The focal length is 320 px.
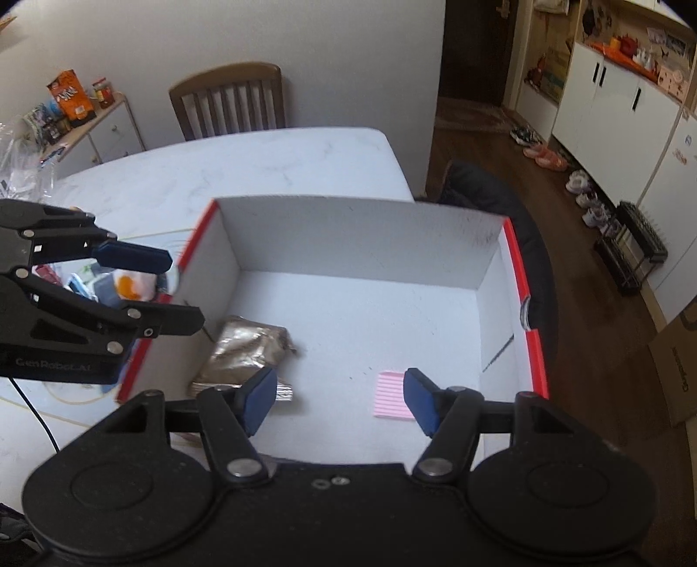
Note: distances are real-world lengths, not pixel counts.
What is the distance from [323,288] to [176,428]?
0.277 meters

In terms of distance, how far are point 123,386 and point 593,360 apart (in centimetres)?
147.1

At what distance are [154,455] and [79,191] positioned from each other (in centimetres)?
81.8

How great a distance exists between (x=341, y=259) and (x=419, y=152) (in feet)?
3.913

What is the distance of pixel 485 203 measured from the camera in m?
0.412

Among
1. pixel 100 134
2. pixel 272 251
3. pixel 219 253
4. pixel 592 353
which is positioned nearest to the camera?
pixel 219 253

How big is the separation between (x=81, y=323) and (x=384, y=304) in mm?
280

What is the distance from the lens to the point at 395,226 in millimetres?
293

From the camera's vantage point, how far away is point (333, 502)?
0.153ft

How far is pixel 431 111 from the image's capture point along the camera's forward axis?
1.138 m

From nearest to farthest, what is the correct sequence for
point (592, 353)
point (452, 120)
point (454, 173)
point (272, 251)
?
1. point (272, 251)
2. point (454, 173)
3. point (592, 353)
4. point (452, 120)

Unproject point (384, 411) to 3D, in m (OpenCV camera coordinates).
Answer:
(0.036, 0.100, 0.272)

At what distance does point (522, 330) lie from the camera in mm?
206

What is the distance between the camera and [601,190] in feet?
4.963

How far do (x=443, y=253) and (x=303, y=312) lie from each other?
154mm

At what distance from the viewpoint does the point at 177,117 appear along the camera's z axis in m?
1.085

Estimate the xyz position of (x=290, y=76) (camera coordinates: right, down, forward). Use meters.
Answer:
(-0.194, -0.832, 1.002)

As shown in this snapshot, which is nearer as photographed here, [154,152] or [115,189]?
[115,189]

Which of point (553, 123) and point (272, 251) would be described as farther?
point (553, 123)

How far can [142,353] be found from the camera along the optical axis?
197 millimetres

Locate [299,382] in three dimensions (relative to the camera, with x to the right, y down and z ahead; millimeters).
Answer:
(-40, 78, 291)

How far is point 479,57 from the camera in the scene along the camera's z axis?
2.043 m

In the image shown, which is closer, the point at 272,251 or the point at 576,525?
the point at 576,525
